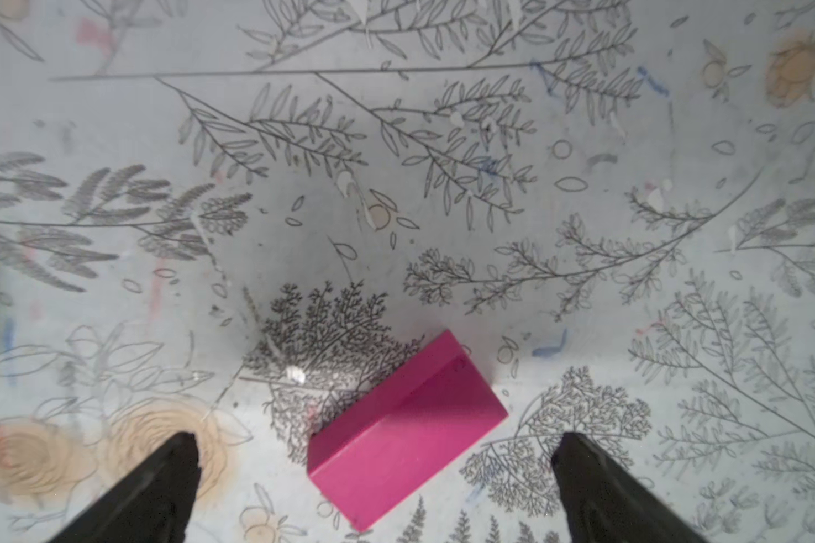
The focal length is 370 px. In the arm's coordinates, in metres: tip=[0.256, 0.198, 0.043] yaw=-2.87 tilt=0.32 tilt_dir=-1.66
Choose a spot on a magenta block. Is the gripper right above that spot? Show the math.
Magenta block: pixel (432, 408)
Going straight down, the gripper lands at: (372, 402)
Offset right in the image ≈ 0.019 m
Offset up in the image ≈ 0.000 m
Image right, in the arm's axes = (cos(yaw), sin(yaw)) = (cos(-2.87), sin(-2.87)) = (-0.963, -0.268)
Image up, in the arm's axes = (-sin(yaw), cos(yaw)) = (0.268, -0.963)
Move = offset right × image right + offset up × image up = 0.019 × (-0.963, -0.268) + 0.000 × (0.268, -0.963) = (-0.018, -0.005) m
Target = tip + move = (0.256, 0.198) + (-0.018, -0.005) = (0.238, 0.193) m
Distance to move = √((-0.018)² + (-0.005)²) = 0.019 m
Lined up (within 0.02 m)? 0.019 < 0.02, so yes
